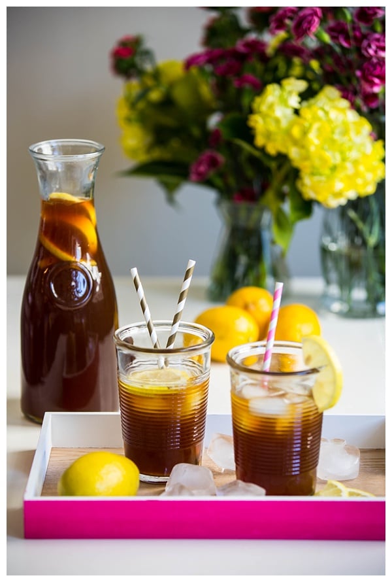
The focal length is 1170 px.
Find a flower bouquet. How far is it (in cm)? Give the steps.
Pixel: (258, 123)
Edges: (162, 186), (383, 38)
Span in pixels = sqrt((383 - 162)^2 + (186 - 38)^2) = 266 px
Actual span: about 33.4 cm
Depth = focal length * actual span / span in pixels = 1170 * 33.4 / 266 = 146.9 cm
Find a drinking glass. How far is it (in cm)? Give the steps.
Pixel: (163, 395)
Edges: (161, 481), (164, 320)
Span in pixels = sqrt((164 - 161)^2 + (481 - 320)^2) = 161 px
Actual span: about 14.0 cm
Depth = focal length * actual span / span in pixels = 1170 * 14.0 / 161 = 101.7 cm
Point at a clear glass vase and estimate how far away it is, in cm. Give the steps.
Pixel: (355, 256)
Edges: (352, 316), (359, 199)
Span in pixels = sqrt((359 - 352)^2 + (316 - 199)^2) = 117 px
Actual span: about 14.8 cm
Depth = focal length * actual span / span in pixels = 1170 * 14.8 / 117 = 148.0 cm
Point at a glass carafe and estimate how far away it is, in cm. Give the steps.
Pixel: (68, 290)
Edges: (68, 139), (68, 410)
Span in pixels = 410 - 139 = 271 px
Actual span: about 25.7 cm
Depth = focal length * actual span / span in pixels = 1170 * 25.7 / 271 = 111.0 cm
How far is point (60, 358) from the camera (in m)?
1.116
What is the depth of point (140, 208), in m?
1.969
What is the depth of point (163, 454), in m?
1.021
